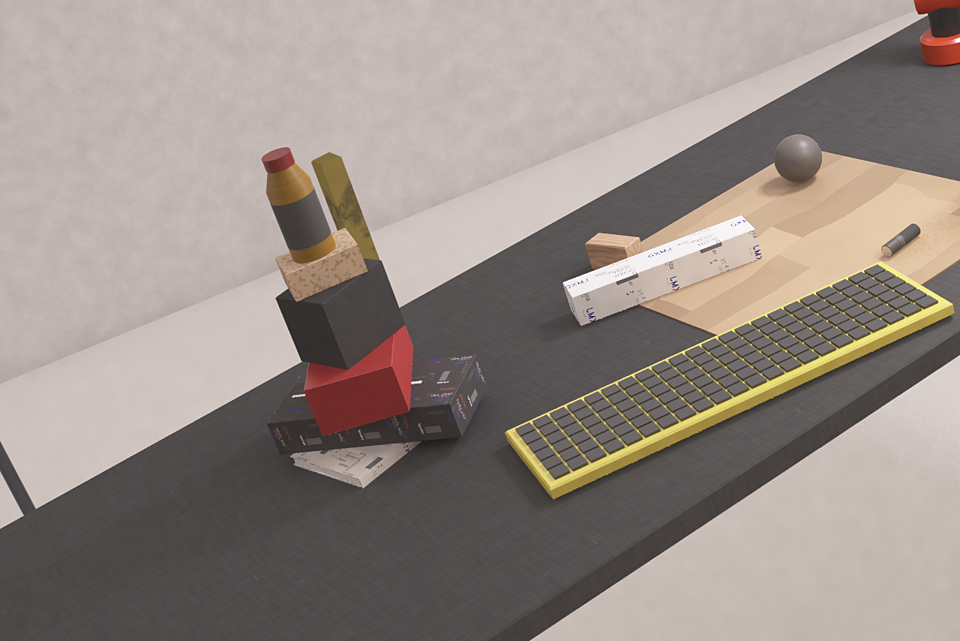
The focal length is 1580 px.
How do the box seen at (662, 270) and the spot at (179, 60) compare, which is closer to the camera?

The box seen at (662, 270).

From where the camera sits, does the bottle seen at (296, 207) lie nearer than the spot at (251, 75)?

Yes.

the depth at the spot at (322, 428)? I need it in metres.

About 1.59 meters.

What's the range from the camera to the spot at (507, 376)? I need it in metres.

About 1.70 meters.

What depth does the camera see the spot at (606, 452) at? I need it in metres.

About 1.48 meters.

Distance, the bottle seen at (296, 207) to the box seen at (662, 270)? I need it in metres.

About 0.43 meters.

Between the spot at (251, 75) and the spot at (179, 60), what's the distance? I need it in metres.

About 0.20 meters.

